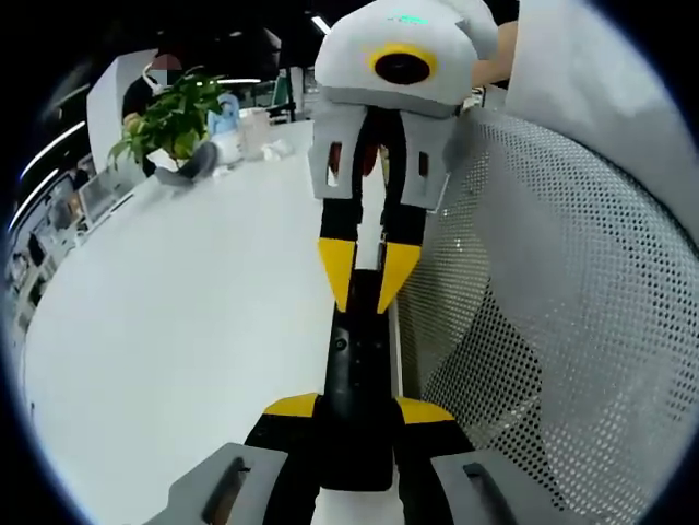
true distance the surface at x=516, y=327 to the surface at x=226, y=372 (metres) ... 0.196
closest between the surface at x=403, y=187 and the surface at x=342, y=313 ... surface at x=403, y=187
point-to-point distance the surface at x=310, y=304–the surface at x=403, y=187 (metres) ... 0.110
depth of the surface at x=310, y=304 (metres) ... 0.177
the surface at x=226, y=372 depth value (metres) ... 0.132
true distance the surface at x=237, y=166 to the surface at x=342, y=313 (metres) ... 0.532
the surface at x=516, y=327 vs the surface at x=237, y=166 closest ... surface at x=516, y=327
